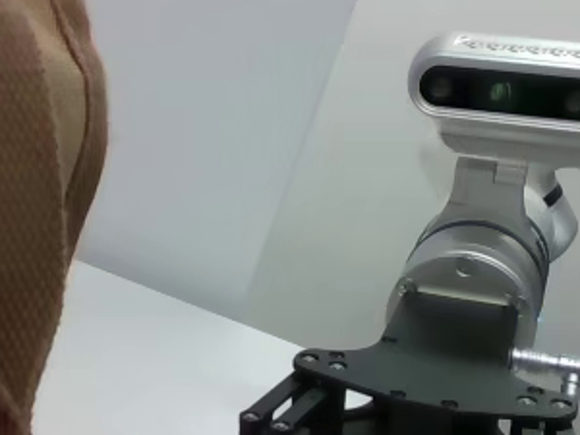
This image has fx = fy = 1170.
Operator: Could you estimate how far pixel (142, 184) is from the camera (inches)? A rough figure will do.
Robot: 23
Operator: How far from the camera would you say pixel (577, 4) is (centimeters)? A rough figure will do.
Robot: 86
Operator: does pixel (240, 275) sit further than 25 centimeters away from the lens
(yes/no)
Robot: Yes.
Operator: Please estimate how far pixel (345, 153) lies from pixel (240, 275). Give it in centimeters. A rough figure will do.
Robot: 32
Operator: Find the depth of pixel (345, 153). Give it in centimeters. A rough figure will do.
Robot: 90
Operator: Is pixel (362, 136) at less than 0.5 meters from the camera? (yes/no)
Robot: No.
